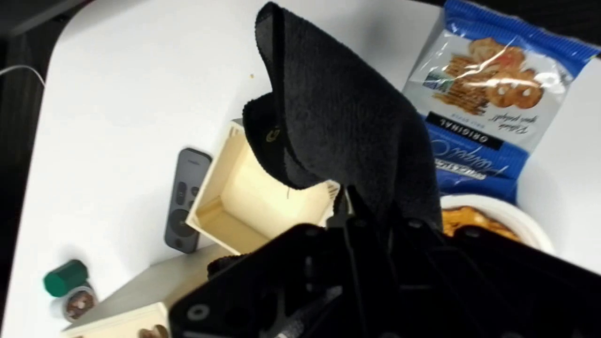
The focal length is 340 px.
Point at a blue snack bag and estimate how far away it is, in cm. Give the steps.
Location: (497, 69)
Endpoints: (415, 68), (544, 131)
Size in the image = sqrt((544 - 415)^2 + (131 - 68)^2) = 144 px
True size: about 13.5 cm
Depth = focal length * true size / size in the image = 340 * 13.5 / 144 = 31.9 cm
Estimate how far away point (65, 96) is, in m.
0.457
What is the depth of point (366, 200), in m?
0.150
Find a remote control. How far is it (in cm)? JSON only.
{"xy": [193, 160], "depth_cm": 42.8}
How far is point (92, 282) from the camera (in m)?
0.525
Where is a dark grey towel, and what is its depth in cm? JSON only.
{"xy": [335, 127], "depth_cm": 15.6}
